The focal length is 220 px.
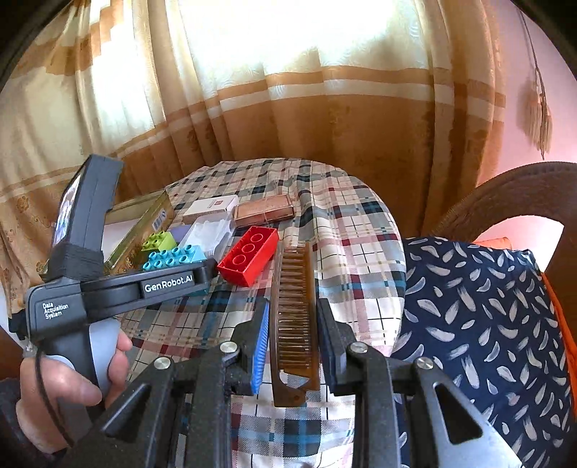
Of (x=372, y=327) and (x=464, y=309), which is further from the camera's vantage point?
(x=464, y=309)

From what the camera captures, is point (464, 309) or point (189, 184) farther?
point (189, 184)

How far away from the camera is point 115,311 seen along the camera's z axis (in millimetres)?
87

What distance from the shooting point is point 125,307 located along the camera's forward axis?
0.306 ft

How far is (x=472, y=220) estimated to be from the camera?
10.72 inches

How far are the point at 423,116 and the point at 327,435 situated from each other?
466 millimetres

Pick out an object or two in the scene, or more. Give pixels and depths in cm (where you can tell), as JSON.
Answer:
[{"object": "brown comb", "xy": [294, 313], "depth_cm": 11.0}, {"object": "navy patterned cushion", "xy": [479, 309]}, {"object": "red brick", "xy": [249, 259], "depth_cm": 20.2}]

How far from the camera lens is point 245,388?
63mm

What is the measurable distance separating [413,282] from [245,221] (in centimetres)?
21.6

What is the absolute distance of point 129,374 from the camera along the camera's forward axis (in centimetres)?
13.3

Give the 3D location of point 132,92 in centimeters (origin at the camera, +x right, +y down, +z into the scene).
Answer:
(-67.9, -66.7, 58.0)

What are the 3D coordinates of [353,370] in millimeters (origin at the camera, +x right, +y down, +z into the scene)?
(22, 44, 68)

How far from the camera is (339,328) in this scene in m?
0.090

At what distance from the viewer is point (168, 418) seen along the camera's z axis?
4.5 centimetres

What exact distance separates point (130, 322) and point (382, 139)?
54.7cm

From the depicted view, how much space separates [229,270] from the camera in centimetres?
18.8

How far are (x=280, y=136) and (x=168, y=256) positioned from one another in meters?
0.410

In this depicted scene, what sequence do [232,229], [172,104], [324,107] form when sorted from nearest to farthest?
[232,229] < [324,107] < [172,104]
